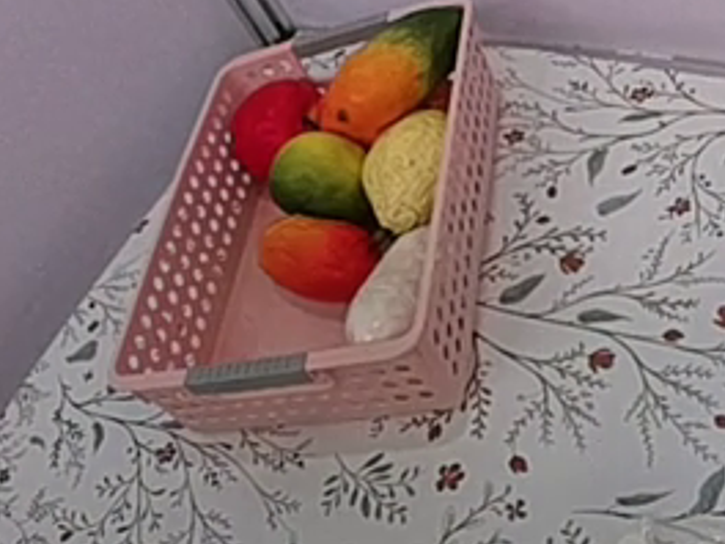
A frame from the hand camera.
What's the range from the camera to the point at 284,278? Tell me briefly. The estimated depth of the point at 284,278 from the camera is 60.7cm.
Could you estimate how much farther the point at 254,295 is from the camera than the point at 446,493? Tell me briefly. Compared with the point at 446,493, the point at 254,295 is farther from the lens by 16.1cm.
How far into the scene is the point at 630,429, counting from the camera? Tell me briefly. The depth of the point at 630,429 is 46.6cm.
